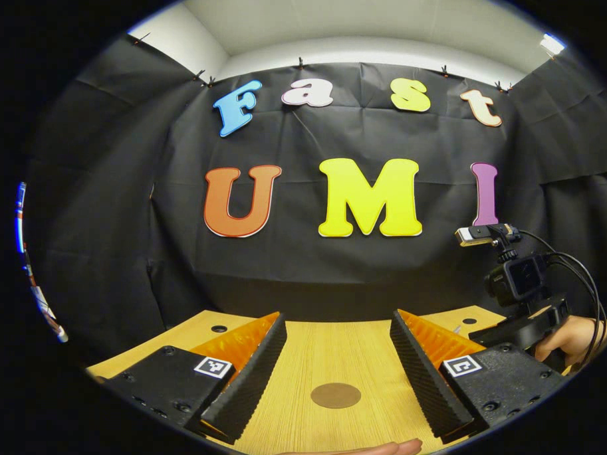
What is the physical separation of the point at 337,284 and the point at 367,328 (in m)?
0.190

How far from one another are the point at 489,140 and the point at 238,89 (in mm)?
1167

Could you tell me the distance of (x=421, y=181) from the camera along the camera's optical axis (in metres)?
0.626

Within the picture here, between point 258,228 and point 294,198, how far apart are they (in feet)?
0.524

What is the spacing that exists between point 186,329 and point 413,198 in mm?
869

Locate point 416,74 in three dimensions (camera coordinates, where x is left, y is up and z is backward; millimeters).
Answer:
(-493, 858, -655)

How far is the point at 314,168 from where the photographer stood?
2.247 feet

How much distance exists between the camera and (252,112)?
74.6cm

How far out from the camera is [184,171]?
0.691 meters

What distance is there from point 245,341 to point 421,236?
2.175 ft

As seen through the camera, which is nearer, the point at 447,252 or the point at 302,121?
the point at 447,252

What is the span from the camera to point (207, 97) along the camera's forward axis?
2.528 feet

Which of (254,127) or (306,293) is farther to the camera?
(254,127)

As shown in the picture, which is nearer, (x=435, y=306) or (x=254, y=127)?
(x=435, y=306)

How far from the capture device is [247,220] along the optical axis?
0.686 m

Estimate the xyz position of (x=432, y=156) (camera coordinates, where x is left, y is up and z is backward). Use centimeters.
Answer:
(-45.4, 29.8, -62.4)

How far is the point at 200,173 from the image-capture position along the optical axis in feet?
2.359

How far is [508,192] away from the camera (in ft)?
1.777

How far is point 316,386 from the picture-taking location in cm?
30.6

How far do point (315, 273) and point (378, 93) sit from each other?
84.0 cm

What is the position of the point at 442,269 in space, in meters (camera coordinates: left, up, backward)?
(-0.467, -0.166, -0.598)
